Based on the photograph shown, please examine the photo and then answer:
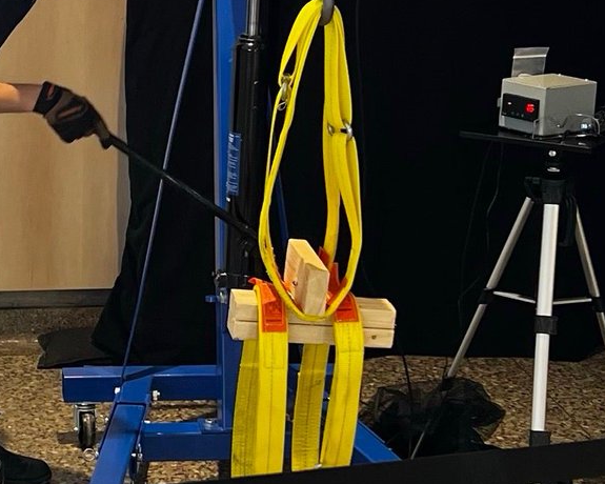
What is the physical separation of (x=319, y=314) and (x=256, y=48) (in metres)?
0.66

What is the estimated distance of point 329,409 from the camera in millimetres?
2312

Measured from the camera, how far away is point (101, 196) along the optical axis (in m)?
4.05

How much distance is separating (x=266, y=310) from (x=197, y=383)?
41.3 inches

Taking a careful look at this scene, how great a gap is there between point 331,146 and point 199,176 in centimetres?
157

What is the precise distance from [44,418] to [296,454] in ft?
4.04

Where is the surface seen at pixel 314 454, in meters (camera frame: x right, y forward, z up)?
(0.02, 2.39, -0.35)

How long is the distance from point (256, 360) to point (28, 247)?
1887 mm

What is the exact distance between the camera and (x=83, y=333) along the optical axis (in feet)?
13.1

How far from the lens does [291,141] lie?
151 inches

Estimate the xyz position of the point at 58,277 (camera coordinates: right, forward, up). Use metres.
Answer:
(-0.71, 4.10, -0.10)

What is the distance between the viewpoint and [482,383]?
12.7 ft

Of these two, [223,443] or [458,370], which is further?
[458,370]

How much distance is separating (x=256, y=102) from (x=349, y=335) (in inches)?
26.7

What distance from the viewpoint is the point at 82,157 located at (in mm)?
4014

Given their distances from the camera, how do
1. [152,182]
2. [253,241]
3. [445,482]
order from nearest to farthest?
[445,482]
[253,241]
[152,182]

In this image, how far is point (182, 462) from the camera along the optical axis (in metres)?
3.31

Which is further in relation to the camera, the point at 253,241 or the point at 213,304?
the point at 213,304

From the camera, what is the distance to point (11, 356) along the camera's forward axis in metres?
3.89

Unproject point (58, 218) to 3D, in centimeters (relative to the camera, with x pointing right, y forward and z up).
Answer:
(-70, 405, 7)

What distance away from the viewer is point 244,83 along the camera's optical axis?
278cm

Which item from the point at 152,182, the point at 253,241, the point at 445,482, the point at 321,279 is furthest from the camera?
the point at 152,182

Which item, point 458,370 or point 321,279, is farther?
point 458,370
